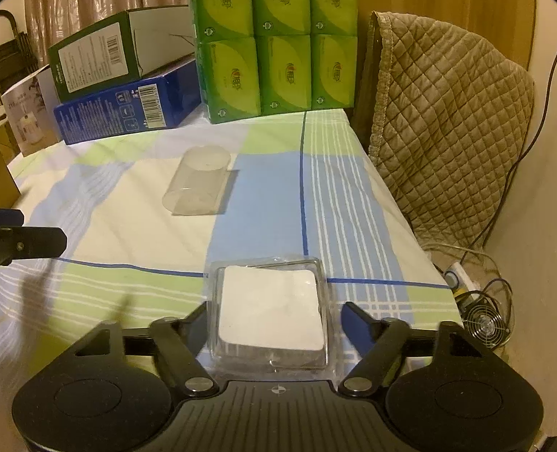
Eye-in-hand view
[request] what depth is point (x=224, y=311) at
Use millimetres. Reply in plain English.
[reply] I'd say 120 mm.
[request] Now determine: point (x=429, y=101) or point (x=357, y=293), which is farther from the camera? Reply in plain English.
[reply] Point (x=429, y=101) is the more distant one.
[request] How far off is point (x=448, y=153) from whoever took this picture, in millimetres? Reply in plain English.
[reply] It's roughly 479 mm from the lens.
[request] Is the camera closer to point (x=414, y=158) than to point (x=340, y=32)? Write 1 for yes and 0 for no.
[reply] 0
